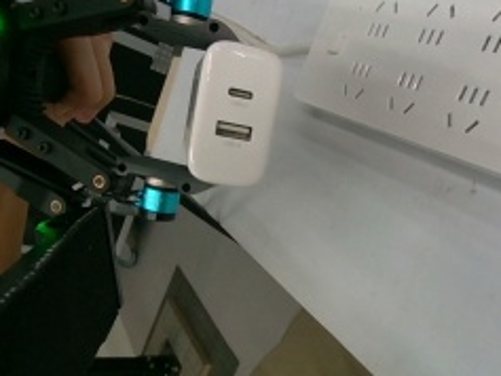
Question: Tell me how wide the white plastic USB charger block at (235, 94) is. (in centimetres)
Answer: 2.8

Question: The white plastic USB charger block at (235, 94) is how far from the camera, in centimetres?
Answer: 15.3

